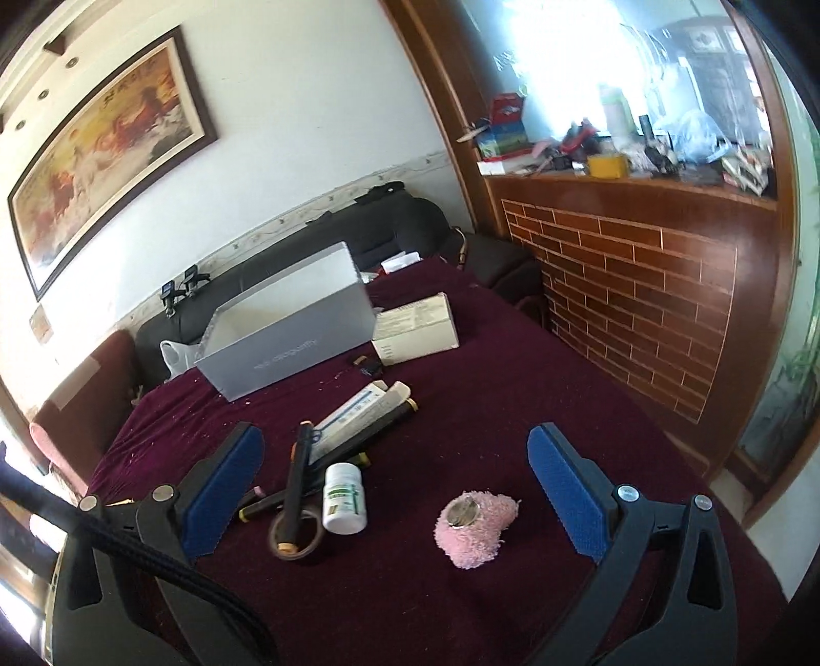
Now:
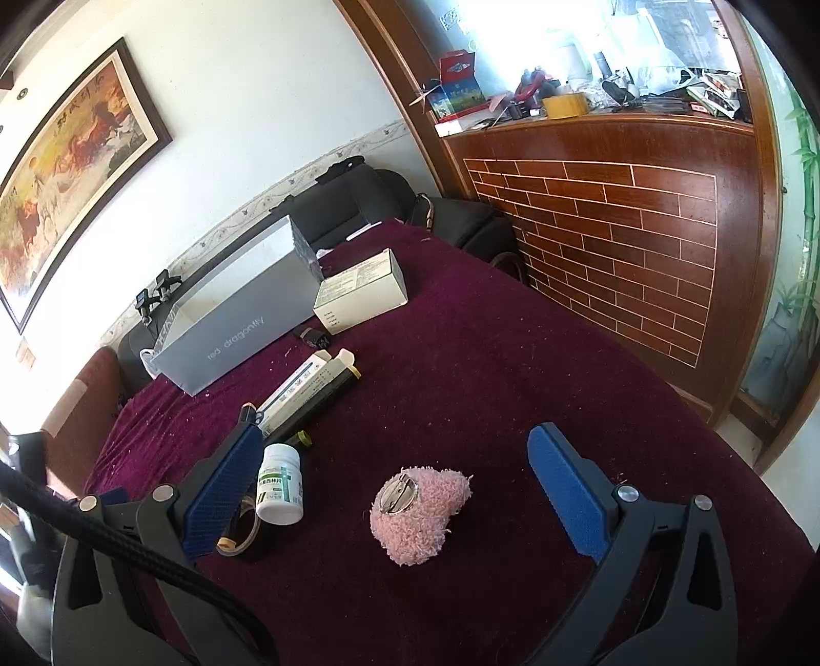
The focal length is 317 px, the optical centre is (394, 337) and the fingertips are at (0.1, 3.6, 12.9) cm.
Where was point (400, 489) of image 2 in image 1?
[465, 508]
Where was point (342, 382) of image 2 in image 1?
[401, 413]
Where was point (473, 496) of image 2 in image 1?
[518, 516]
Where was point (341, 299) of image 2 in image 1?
[400, 336]
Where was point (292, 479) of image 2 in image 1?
[359, 495]
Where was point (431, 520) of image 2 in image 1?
[491, 532]
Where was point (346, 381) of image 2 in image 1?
[404, 412]
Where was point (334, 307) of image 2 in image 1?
[392, 342]
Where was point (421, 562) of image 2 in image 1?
[479, 565]
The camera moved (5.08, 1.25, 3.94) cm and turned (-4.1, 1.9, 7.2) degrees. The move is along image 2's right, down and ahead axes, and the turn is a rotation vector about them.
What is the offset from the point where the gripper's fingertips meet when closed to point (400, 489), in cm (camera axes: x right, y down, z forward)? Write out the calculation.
Same point in image 1: (465, 508)
Lens distortion: too large to triangulate
Estimated depth ≈ 15.6 cm
Right of the camera ≈ 0.3 cm
Down from the camera ≈ 8.2 cm
Offset = (right, down, depth) − fingertips = (0.3, 8.2, 15.6) − (0.1, 3.6, 12.9) = (0.2, 4.6, 2.7) cm
Is that point where the fingertips would close? no
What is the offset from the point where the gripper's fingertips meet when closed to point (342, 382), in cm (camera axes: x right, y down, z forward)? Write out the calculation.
Same point in image 1: (401, 413)
Lens distortion: small
Without the rotation = (401, 413) rotated by (4.1, -1.9, -7.2) degrees = (398, 389)
Shift in x = 398 − 342 = 56 px
Pixels from centre = 398 − 394 = 4 px
Depth = (focal length × move right − pixels from centre × move ahead) ÷ shift = (317 × 5.08 − 4 × 3.94) ÷ 56 = (1610.36 − 15.76) ÷ 56 = 1594.6 ÷ 56 = 28.5 cm
Right of the camera = (x − centre x) × depth ÷ focal length = (342 − 394) × 28.5 ÷ 317 = -4.7 cm
Down from the camera = (y − centre y) × depth ÷ focal length = (382 − 337) × 28.5 ÷ 317 = 4.0 cm
Offset = (right, down, depth) − fingertips = (-4.7, 4.0, 28.5) − (0.1, 3.6, 12.9) = (-4.8, 0.4, 15.6) cm
Is that point where the fingertips would close? no
